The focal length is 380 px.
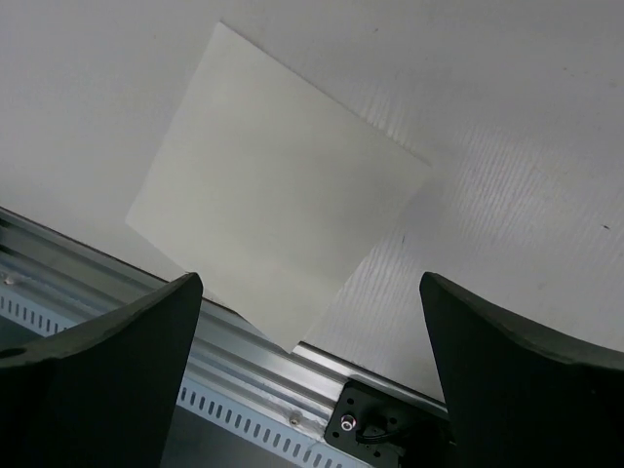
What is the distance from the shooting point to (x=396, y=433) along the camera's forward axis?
1.103ft

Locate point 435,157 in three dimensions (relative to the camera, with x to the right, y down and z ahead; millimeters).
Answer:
(89, -60, 277)

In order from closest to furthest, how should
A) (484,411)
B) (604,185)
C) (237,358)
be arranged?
(484,411)
(604,185)
(237,358)

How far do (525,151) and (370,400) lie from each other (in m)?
0.237

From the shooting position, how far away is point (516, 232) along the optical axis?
0.901 ft

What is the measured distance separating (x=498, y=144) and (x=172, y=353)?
9.79 inches

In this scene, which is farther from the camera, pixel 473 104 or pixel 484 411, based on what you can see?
pixel 473 104

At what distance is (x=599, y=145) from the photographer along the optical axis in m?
0.250

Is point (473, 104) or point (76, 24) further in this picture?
point (76, 24)

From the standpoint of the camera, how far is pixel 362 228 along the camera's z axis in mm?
303

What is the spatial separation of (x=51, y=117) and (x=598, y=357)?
43.8 cm

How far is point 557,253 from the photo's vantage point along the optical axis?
0.271m

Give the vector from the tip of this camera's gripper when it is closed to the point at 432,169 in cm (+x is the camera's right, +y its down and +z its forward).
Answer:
(8.9, -6.9, 13.0)

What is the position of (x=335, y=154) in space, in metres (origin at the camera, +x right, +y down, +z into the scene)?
(0.018, -0.066, 0.295)

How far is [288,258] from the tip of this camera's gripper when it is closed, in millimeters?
178

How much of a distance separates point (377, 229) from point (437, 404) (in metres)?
0.161

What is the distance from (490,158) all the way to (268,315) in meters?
0.223

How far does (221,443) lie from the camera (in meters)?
0.392

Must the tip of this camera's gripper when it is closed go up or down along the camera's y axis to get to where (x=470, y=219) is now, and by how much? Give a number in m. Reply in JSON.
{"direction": "up", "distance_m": 0.032}

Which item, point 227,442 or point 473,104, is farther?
point 227,442

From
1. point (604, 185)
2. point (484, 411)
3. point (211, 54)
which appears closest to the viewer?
point (484, 411)

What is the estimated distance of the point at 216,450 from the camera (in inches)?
15.61

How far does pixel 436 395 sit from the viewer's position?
323 mm

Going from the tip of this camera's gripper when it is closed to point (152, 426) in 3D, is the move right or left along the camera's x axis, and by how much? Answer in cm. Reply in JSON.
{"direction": "left", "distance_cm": 4.4}

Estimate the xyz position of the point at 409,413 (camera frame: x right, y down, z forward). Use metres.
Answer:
(0.085, 0.153, 0.330)

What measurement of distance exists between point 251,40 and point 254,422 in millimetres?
345

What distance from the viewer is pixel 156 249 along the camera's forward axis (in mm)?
360
